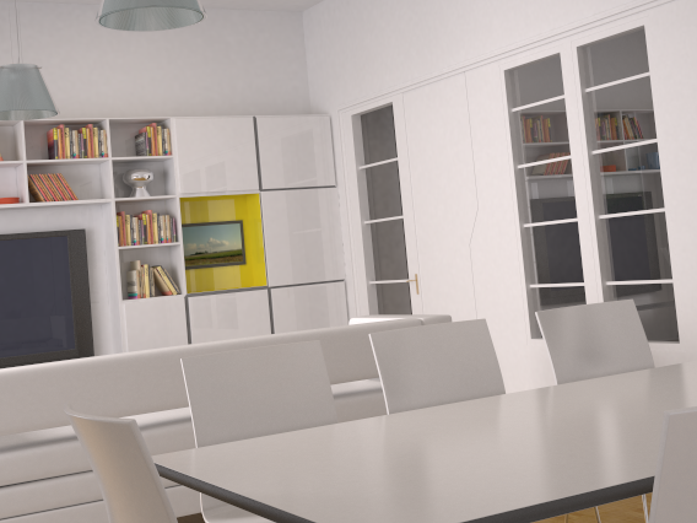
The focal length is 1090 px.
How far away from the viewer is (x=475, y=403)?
325cm

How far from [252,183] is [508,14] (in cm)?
292

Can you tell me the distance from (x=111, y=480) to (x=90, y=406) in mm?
2606

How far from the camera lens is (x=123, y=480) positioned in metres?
2.11

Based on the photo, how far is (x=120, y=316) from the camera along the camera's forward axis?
28.5ft

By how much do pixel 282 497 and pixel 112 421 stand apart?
38cm

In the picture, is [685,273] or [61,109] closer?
[685,273]

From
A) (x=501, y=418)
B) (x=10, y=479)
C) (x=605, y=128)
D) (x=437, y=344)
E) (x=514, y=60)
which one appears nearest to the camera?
(x=501, y=418)

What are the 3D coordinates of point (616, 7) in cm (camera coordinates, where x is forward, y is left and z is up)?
(636, -160, 151)

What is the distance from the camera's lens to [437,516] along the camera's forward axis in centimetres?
192

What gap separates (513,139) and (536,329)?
1303 millimetres

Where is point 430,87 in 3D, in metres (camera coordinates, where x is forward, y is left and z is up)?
(8.21, -0.62, 1.32)

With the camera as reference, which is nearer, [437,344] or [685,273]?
[437,344]

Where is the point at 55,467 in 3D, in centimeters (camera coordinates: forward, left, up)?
(463, 122, -85)

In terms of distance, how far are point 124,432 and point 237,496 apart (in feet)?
1.17

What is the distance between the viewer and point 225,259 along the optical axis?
942 cm

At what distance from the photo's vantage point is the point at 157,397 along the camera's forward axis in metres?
4.84

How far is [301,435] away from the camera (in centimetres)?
296

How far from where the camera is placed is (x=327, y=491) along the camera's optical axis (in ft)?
7.26

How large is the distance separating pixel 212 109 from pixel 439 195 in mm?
2439

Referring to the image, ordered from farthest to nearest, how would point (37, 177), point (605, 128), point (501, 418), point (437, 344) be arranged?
point (37, 177) → point (605, 128) → point (437, 344) → point (501, 418)

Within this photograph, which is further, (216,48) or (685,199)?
(216,48)

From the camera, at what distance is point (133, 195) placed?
29.1 feet
